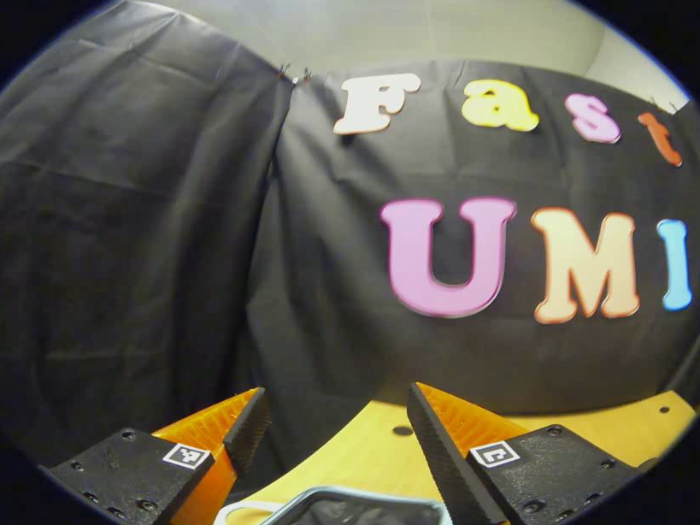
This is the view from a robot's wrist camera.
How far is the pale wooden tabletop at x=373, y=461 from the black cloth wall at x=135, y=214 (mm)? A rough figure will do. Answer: 795
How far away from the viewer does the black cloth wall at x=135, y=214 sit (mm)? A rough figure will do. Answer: 444
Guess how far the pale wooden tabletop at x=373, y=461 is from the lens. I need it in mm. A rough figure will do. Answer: 439
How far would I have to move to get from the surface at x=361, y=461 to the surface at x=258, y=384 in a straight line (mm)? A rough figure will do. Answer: 490
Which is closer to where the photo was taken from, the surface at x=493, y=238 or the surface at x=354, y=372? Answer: surface at x=493, y=238
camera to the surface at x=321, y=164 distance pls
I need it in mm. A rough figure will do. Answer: 796
